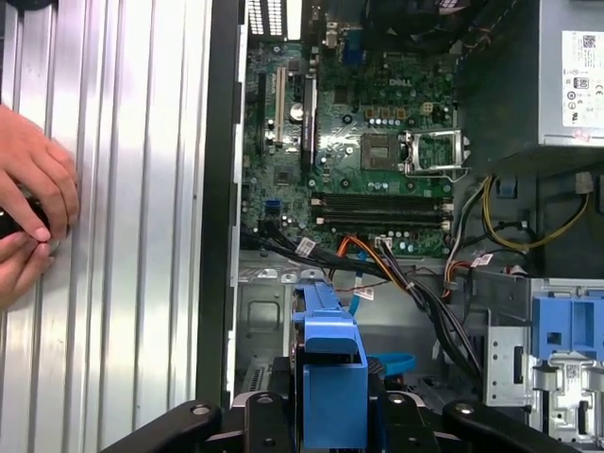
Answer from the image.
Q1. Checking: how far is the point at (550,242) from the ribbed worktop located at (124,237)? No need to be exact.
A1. 49 centimeters

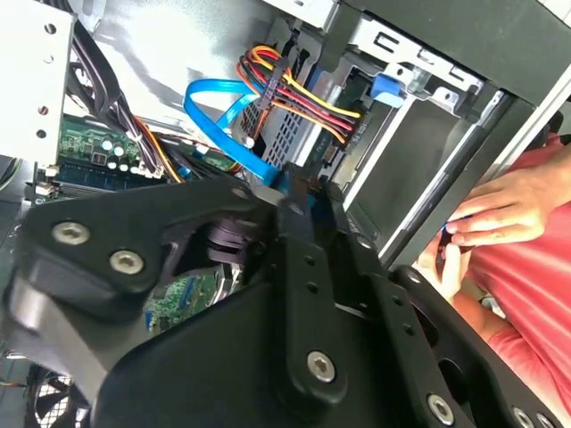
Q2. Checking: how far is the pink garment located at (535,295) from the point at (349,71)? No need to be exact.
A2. 64 centimeters

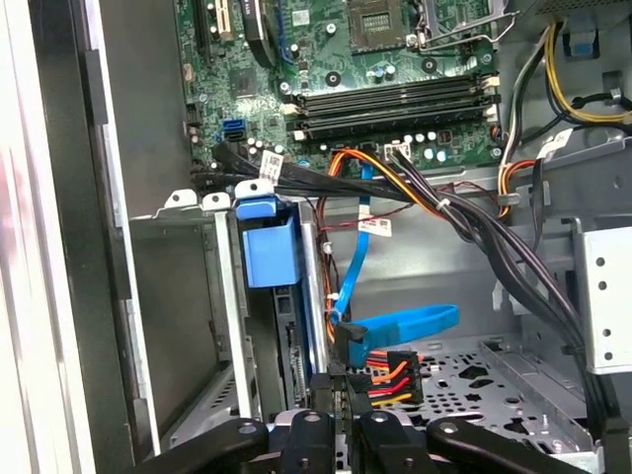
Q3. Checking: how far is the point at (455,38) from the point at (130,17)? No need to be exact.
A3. 23 centimeters

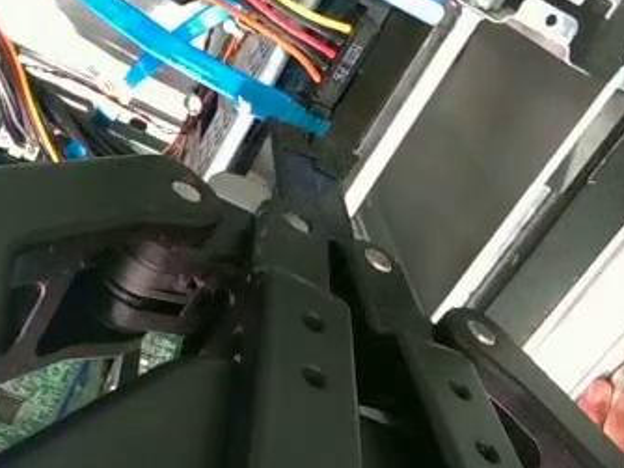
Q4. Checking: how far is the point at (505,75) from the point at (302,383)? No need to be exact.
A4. 24 centimeters

